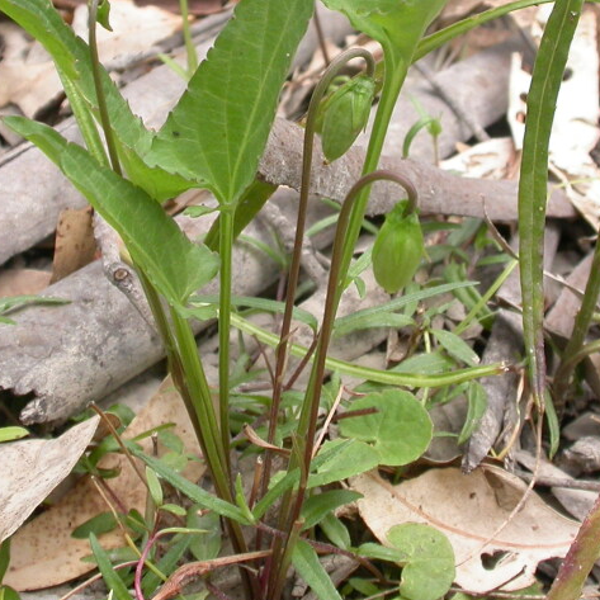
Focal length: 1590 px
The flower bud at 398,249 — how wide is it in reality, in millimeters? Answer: Around 8 millimeters across.
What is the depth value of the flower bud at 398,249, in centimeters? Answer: About 25.5 centimeters.
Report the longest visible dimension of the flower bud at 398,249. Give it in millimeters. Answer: It's about 15 millimeters long.
